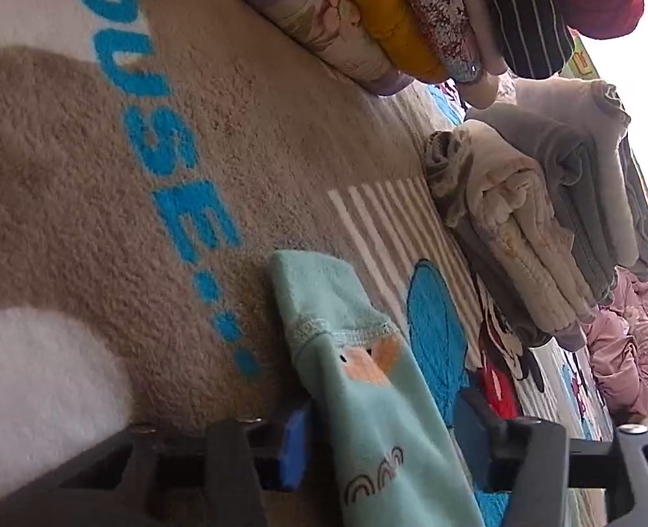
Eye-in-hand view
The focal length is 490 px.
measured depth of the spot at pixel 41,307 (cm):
9.1
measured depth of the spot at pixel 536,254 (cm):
41.9
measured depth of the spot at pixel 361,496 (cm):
13.2
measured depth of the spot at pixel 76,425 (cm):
8.7
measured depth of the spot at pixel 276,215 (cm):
18.2
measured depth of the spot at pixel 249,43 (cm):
21.8
